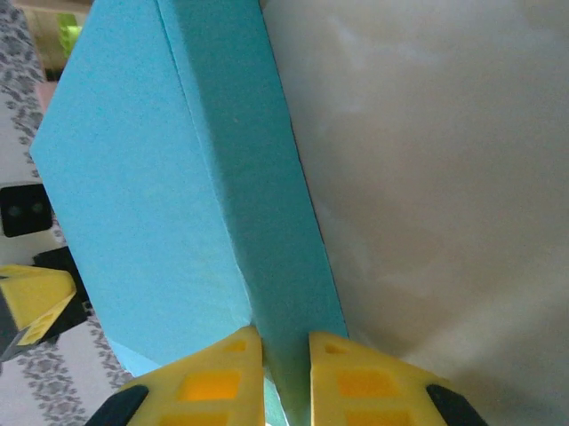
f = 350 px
What's the depth of pixel (x=414, y=35) in this frame in cm? Leave out the unit.
=> 6.1
What's the depth of pixel (x=454, y=392) in this frame in cm? Leave out the unit.
=> 6.2
What's the depth of pixel (x=474, y=208) in this frame in cm? Leave out the unit.
=> 6.1
What's the depth of pixel (x=518, y=146) in this frame in cm? Leave out the unit.
=> 5.2
What's the depth of pixel (x=204, y=98) in this frame in cm? Leave out the unit.
=> 8.4
